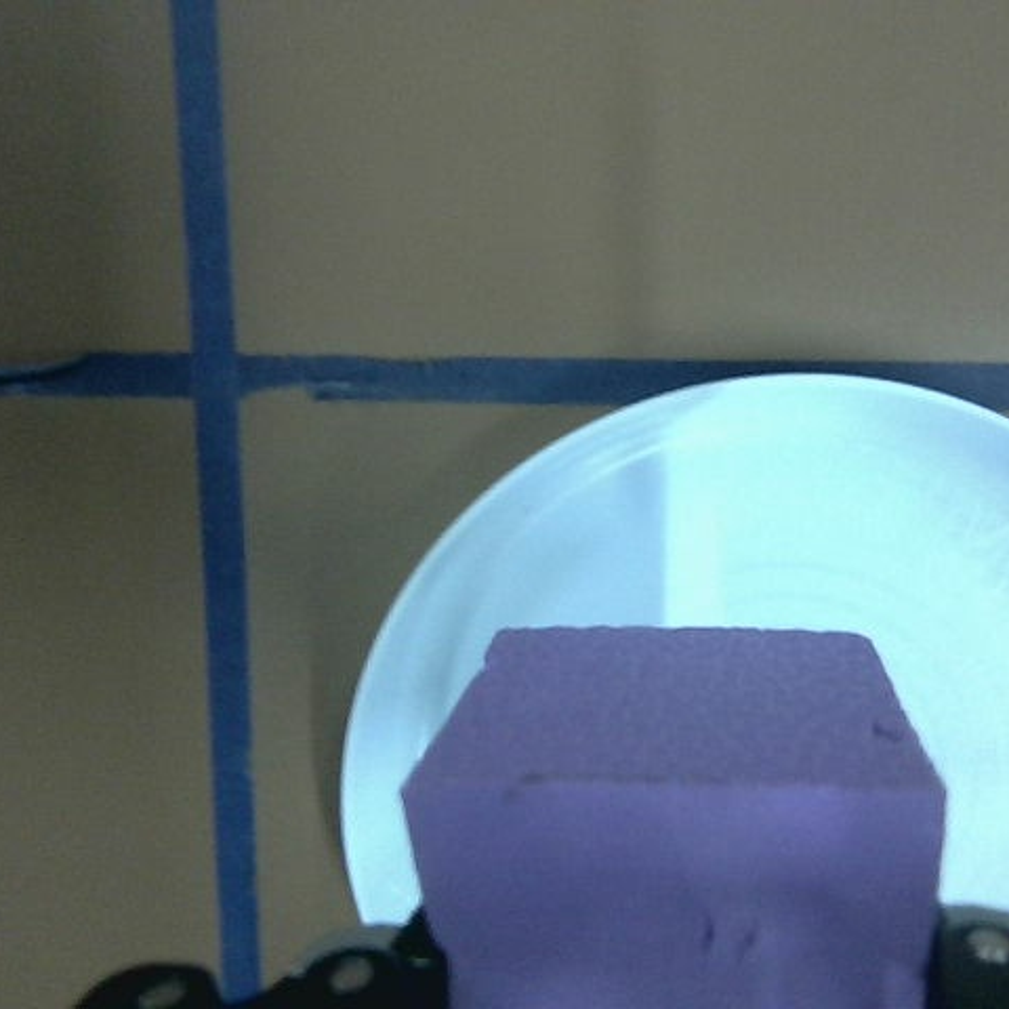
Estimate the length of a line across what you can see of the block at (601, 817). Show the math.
Actual size: about 6.0 cm
Opposite edges: (406, 817), (942, 817)
Size in pixels = 942 - 406 = 536 px
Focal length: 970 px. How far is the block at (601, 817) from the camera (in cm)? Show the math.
Depth = focal length * actual size / size in pixels = 970 * 6.0 / 536 = 10.9 cm
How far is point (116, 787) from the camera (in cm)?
23.7
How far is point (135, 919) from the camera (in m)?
0.243
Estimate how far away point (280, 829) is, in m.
0.243
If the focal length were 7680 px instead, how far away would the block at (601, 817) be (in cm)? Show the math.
Depth = focal length * actual size / size in pixels = 7680 * 6.0 / 536 = 86.0 cm
